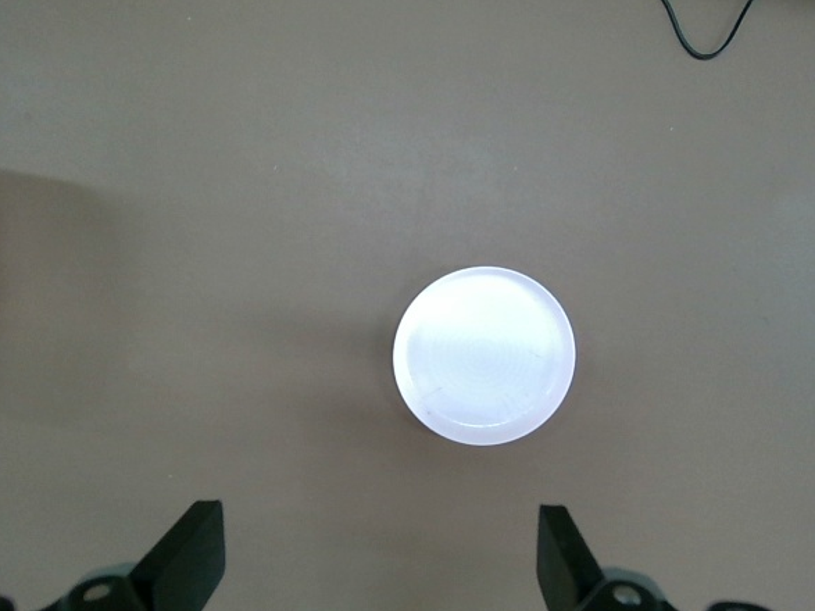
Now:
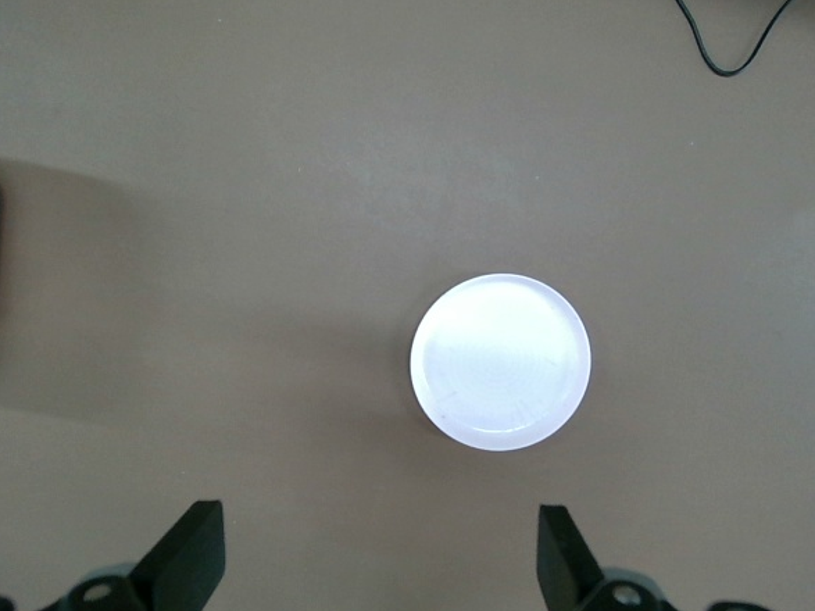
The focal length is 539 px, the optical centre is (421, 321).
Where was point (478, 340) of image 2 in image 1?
[461, 335]
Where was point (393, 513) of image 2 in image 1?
[382, 510]
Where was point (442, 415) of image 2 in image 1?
[427, 411]
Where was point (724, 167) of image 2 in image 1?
[705, 152]
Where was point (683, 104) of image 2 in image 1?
[662, 89]
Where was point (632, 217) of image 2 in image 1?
[613, 205]
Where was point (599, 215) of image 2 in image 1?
[579, 205]
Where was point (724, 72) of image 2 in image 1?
[701, 56]
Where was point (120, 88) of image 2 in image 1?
[92, 91]
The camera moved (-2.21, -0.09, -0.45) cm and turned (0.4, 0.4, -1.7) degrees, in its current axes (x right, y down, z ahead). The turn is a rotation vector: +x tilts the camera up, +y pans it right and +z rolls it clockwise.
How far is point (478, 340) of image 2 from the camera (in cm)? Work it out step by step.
In image 1: (461, 335)
Lens distortion: small
Without the rotation = (461, 335) rotated by (-0.4, -0.4, 1.7) degrees = (457, 340)
Shift in x = 457 - 478 = -21 px
Pixels from centre = 457 - 421 = 36 px
Depth = (focal length × move right - pixels from centre × move ahead) / shift = (539 × (-2.21) - 36 × (-0.45)) / (-21) = (-1191.19 - (-16.2)) / (-21) = -1174.99 / (-21) = 56.0 cm
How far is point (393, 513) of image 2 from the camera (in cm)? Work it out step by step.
In image 1: (382, 510)
Lens distortion: small
Without the rotation = (382, 510) rotated by (-0.4, -0.4, 1.7) degrees = (372, 513)
Shift in x = 372 - 393 = -21 px
Pixels from centre = 372 - 421 = -49 px
Depth = (focal length × move right - pixels from centre × move ahead) / shift = (539 × (-2.21) - (-49) × (-0.45)) / (-21) = (-1191.19 - 22.05) / (-21) = -1213.24 / (-21) = 57.8 cm
